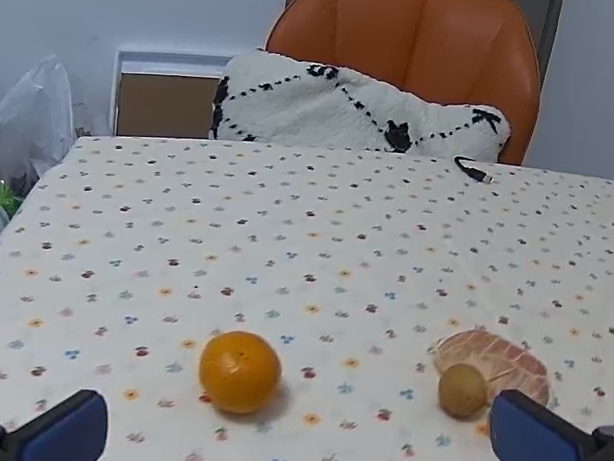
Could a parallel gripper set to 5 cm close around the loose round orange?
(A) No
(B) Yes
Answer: B
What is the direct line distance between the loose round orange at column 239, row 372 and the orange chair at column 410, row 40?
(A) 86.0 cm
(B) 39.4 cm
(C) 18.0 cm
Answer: A
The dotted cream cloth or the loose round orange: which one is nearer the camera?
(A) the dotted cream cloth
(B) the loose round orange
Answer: B
